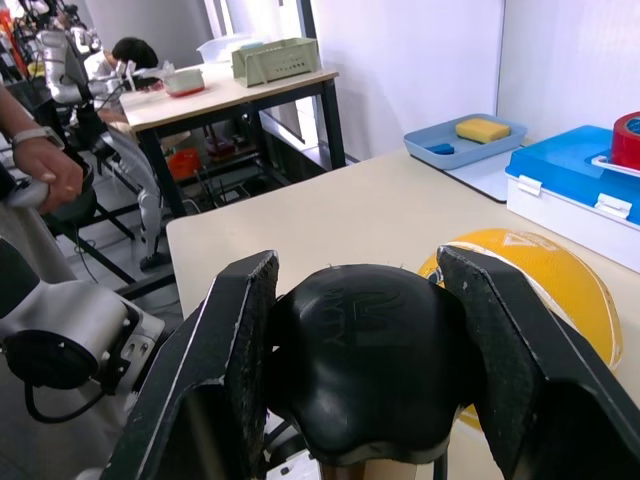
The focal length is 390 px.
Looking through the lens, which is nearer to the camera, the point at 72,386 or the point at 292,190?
the point at 72,386

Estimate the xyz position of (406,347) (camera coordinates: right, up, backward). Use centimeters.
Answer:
(1.6, -2.0, -7.1)

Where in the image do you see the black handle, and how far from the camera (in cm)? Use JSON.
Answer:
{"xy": [365, 345], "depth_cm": 7.1}

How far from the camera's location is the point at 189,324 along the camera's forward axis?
67 mm

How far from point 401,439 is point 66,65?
6.325 feet

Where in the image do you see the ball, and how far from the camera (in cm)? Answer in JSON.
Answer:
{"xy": [560, 290], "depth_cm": 27.6}

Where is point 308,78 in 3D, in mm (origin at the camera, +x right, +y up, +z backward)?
(-42, 616, -1502)

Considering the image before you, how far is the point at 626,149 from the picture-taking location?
0.505 meters

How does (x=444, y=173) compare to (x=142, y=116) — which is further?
(x=142, y=116)

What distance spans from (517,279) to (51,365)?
1.091 ft

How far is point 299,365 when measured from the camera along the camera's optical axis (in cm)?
7.4

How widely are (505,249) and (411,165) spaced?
568 millimetres

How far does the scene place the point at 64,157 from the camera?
2.169ft

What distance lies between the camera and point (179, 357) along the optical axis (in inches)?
2.43

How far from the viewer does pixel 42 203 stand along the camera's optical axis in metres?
0.642

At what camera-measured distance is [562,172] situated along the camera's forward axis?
52.8 centimetres

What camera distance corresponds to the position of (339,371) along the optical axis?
69mm

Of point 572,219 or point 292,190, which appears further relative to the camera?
point 292,190
